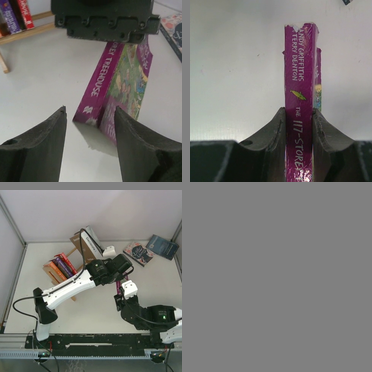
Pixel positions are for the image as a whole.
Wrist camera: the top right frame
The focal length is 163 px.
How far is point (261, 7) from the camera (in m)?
0.362
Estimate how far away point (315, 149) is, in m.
0.106
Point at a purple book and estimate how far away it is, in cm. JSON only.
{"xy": [299, 71], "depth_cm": 12.8}
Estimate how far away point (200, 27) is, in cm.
32.4
